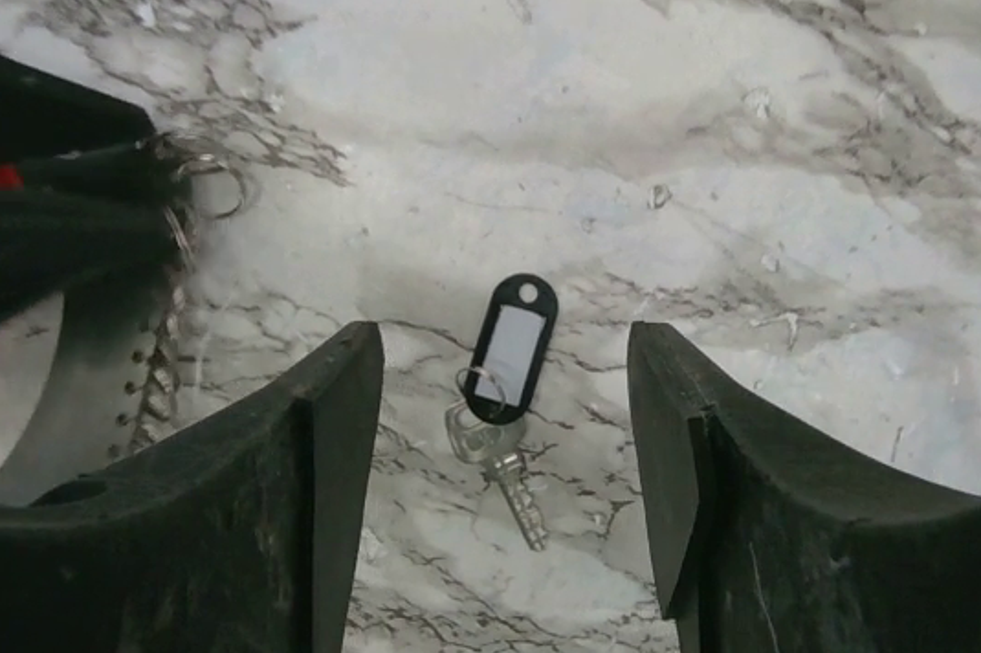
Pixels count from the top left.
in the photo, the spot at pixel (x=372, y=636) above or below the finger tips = below
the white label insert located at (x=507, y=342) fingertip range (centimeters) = 11
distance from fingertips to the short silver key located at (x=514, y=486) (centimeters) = 12
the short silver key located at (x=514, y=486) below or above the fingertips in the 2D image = below
